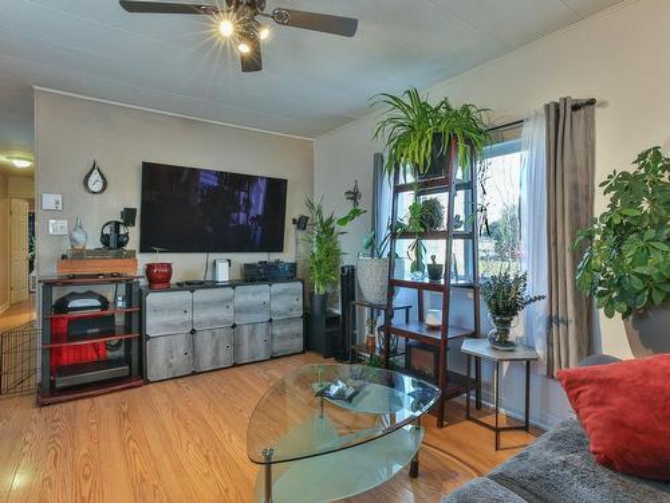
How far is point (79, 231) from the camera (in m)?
3.047
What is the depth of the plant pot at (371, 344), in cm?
324.3
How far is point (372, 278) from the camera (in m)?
3.006
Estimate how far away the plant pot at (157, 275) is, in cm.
339.3
